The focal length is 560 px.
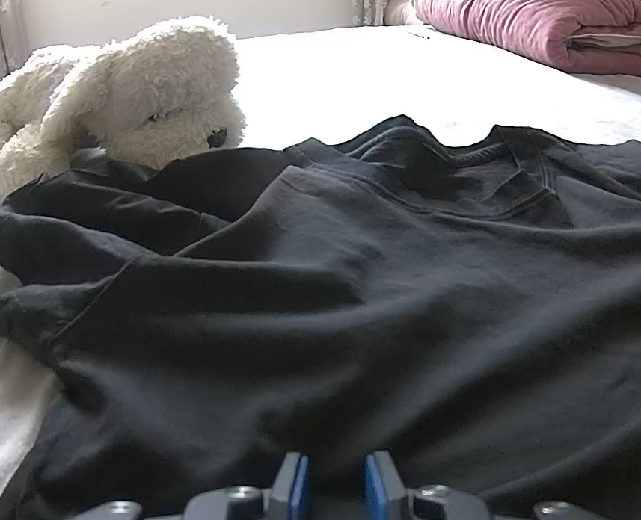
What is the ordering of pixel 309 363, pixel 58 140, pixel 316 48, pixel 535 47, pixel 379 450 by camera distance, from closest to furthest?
pixel 379 450 → pixel 309 363 → pixel 58 140 → pixel 535 47 → pixel 316 48

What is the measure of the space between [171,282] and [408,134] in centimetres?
20.0

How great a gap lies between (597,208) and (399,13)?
6.314ft

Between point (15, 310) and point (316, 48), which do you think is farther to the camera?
point (316, 48)

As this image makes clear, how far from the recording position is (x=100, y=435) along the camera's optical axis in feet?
0.499

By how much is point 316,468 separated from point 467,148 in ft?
0.991

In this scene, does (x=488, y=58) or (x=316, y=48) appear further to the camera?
(x=316, y=48)

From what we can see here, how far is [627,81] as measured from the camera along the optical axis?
0.728 meters

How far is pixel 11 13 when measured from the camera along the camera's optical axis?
6.422 ft

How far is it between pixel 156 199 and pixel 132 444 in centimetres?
17.5

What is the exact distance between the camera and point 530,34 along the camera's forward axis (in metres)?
0.816

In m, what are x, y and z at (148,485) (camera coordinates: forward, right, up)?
(0.142, -0.049, -0.062)

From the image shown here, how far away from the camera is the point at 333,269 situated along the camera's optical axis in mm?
239

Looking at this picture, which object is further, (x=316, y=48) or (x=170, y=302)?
(x=316, y=48)

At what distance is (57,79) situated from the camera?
17.03 inches

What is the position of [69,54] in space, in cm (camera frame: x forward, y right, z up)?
(45.8, -23.1, 19.7)

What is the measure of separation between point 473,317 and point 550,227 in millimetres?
118

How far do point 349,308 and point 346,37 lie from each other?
1.081 meters

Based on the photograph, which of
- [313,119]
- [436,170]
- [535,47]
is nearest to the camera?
[436,170]

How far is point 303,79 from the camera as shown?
0.722 m

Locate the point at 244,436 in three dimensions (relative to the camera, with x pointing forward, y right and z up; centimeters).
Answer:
(16.2, -2.3, -5.3)

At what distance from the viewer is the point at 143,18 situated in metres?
2.166

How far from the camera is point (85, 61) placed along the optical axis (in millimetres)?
378
